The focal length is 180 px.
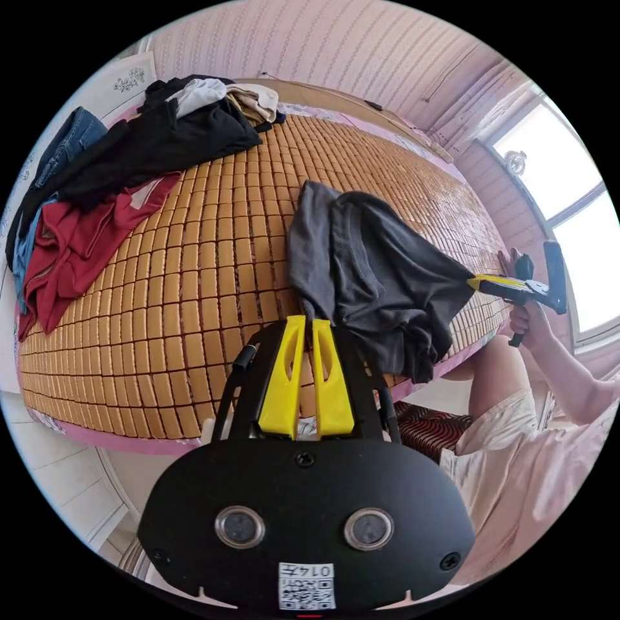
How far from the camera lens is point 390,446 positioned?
4.8cm

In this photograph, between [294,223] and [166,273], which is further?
[294,223]

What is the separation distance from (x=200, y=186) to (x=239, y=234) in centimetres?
13.2

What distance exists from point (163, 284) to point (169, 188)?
180mm

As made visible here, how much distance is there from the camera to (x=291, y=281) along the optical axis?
0.204 meters

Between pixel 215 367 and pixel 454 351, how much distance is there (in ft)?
1.304

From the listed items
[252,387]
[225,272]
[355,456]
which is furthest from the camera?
[225,272]

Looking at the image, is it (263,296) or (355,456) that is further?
(263,296)

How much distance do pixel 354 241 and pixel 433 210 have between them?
374 mm

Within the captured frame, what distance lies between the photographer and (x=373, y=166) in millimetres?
363

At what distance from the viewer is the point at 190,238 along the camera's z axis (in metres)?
0.194

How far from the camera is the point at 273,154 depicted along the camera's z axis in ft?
0.878

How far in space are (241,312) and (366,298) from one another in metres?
0.155

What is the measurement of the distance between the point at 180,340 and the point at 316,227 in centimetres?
22.1

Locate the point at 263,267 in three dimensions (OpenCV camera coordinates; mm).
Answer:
(-59, -61, 214)

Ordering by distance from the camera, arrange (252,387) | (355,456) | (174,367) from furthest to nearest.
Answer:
(174,367)
(252,387)
(355,456)

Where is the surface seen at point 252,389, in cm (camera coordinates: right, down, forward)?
(-2.5, 3.0, 7.2)

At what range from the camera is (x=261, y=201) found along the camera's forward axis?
0.776 ft

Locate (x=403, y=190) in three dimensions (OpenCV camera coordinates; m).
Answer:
(0.239, -0.330, 0.372)

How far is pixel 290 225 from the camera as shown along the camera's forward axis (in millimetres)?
229

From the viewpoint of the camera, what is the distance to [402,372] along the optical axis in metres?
0.236

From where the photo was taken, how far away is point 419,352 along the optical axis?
22.6 cm

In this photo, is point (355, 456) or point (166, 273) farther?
point (166, 273)
